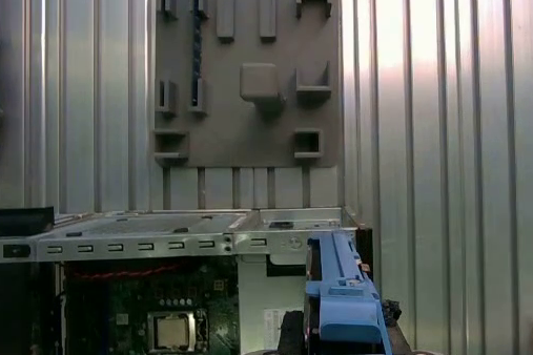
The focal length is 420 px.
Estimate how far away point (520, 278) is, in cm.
47.2
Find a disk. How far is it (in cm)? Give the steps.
Location: (341, 303)
Edges: (305, 316), (383, 316)
Apparent size = 383 - 305 = 78 px
True size ≈ 2.5 cm
Depth = focal length · true size / apparent size = 420 · 2.5 / 78 = 13.5 cm
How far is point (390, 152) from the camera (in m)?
0.475
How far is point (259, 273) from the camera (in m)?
0.314
